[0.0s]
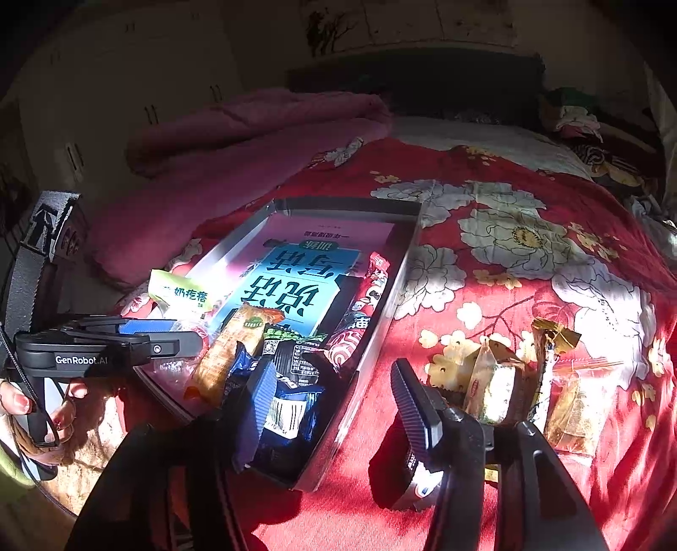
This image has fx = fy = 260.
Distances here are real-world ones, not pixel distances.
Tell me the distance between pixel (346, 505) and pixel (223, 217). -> 42.8cm
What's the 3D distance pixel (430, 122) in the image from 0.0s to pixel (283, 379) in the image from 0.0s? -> 151.5cm
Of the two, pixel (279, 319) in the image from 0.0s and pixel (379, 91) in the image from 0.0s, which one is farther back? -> pixel (379, 91) in the image from 0.0s
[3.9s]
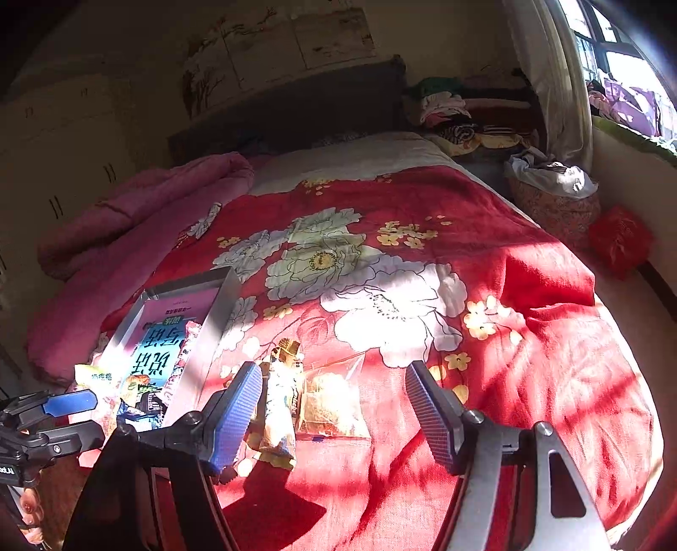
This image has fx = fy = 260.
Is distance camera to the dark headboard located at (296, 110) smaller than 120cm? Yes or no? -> no
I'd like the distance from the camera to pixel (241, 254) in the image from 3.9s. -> 45.1cm
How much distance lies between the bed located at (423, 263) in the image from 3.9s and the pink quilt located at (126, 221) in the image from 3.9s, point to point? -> 90.0cm
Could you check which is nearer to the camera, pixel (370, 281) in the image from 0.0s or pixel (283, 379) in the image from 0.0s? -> pixel (283, 379) in the image from 0.0s
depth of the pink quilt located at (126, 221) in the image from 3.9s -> 63.3cm
